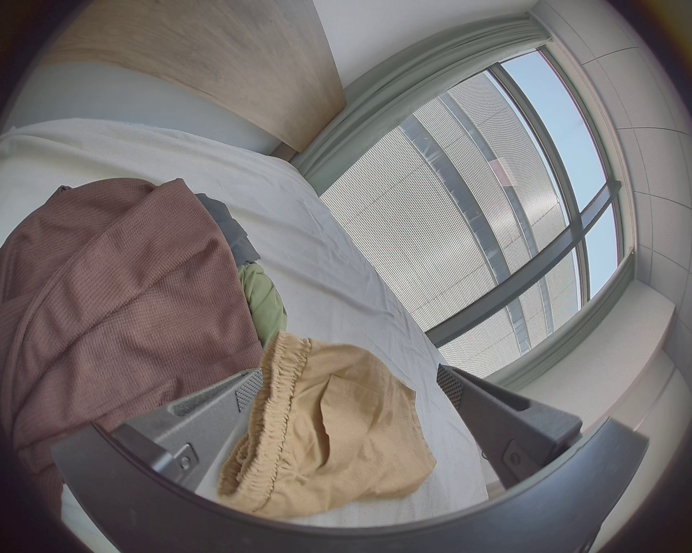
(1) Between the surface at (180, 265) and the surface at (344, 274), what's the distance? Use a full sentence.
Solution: From the surface at (180, 265) to the surface at (344, 274) it is 20 in.
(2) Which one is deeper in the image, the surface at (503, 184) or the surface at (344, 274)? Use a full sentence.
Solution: Measured from the camera, the farther of the surface at (344, 274) and the surface at (503, 184) is the surface at (503, 184).
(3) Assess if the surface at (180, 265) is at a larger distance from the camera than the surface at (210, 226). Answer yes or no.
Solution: No.
